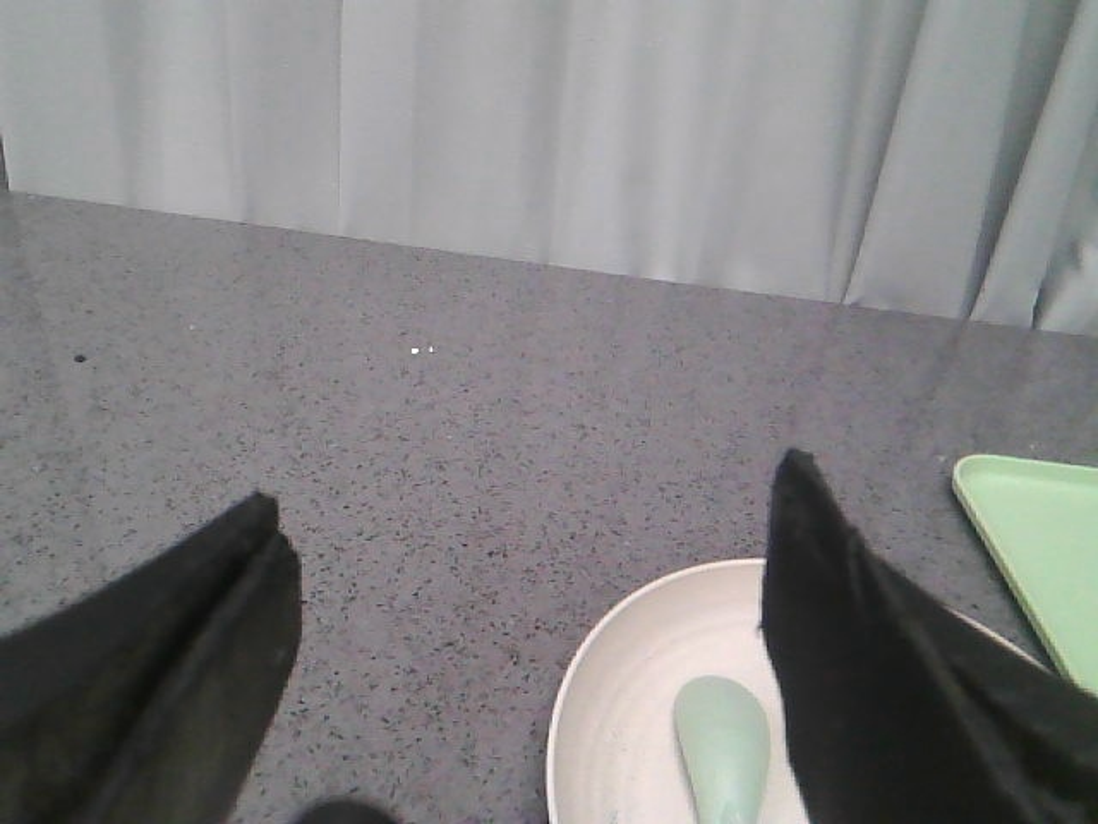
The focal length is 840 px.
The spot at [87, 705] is 22.5 cm above the work surface.
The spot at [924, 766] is 22.0 cm above the work surface.
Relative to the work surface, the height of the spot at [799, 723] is 20.2 cm.
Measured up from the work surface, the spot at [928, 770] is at 22.1 cm.
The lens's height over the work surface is 28.6 cm.
